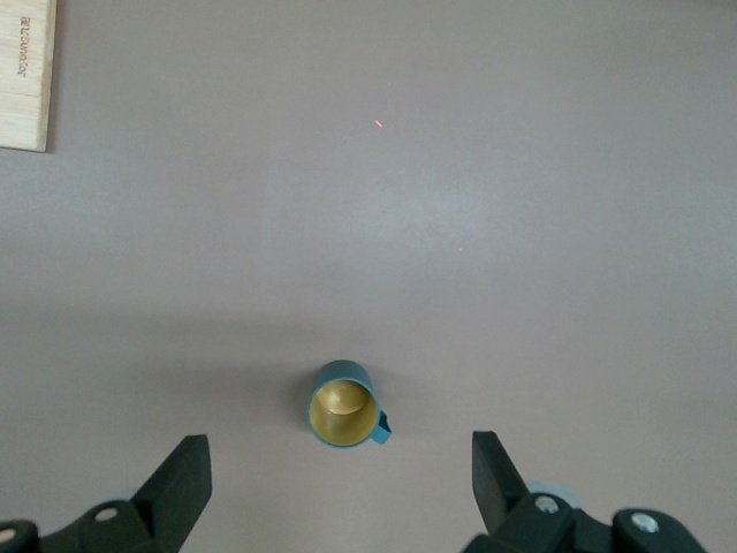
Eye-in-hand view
[request] How much space is there between your fingertips and the cup @ (343, 411)?
1: 442 mm 2: 820 mm
[reply] 1
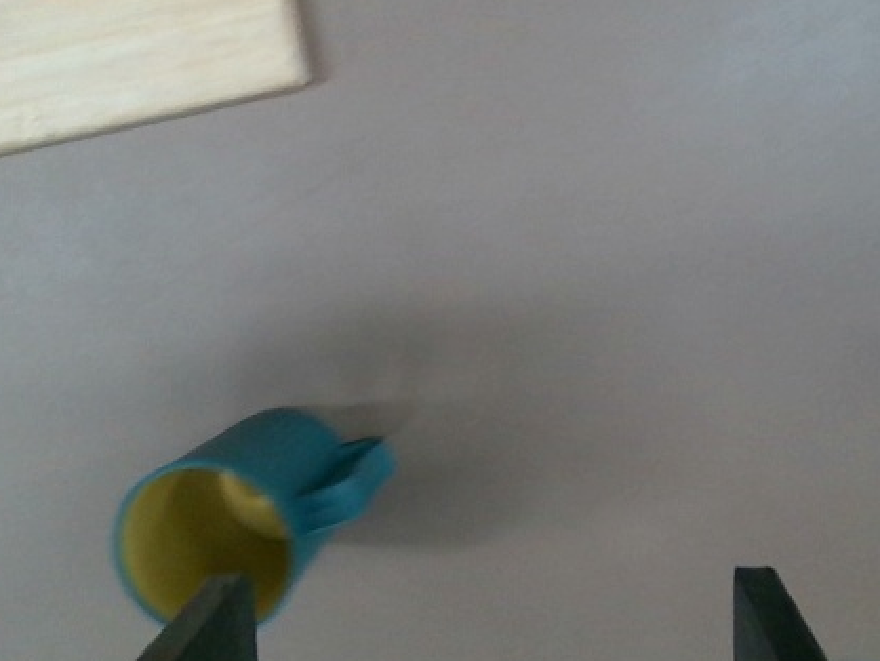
[request] How much space is there between your fingertips and the cup?
1: 559 mm 2: 302 mm
[reply] 2
